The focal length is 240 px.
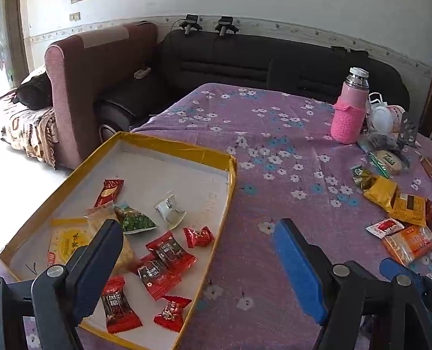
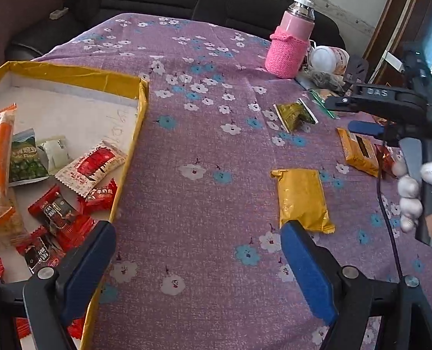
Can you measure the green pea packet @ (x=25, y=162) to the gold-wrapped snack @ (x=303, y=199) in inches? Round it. 11 inches
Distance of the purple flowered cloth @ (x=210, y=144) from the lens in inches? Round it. 11 inches
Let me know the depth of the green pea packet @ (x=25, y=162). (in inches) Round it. 6 inches
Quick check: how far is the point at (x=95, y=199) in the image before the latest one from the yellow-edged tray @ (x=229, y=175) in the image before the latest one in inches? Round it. 8 inches
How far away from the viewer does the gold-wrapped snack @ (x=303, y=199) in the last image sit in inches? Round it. 9 inches
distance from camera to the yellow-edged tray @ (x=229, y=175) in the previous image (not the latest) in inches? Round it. 15 inches
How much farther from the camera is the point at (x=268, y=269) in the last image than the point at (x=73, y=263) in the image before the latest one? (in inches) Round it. 5 inches
